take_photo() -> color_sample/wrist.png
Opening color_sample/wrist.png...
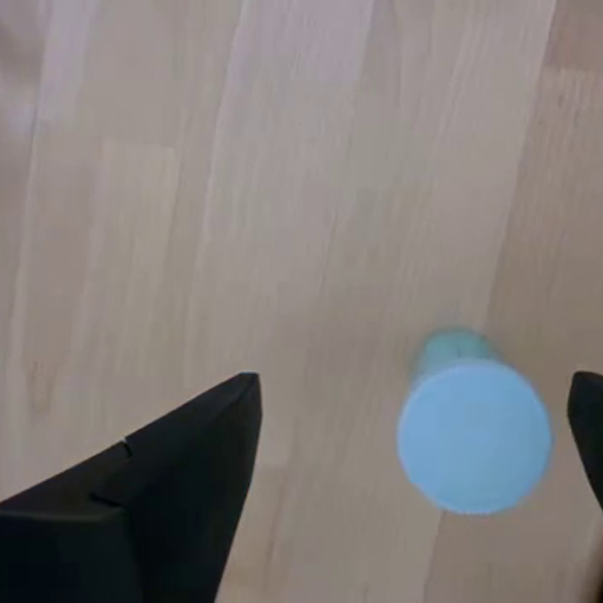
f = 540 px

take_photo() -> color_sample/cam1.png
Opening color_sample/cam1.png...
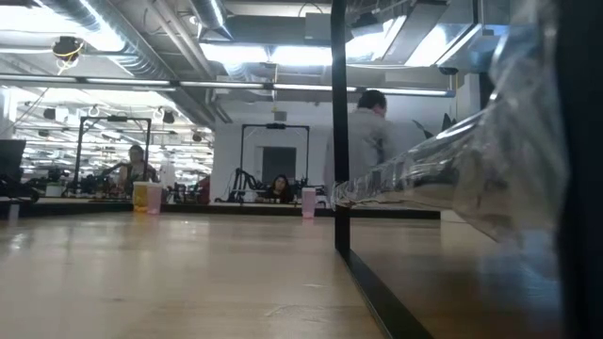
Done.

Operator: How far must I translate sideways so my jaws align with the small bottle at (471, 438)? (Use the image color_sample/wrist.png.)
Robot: 0.9 cm right
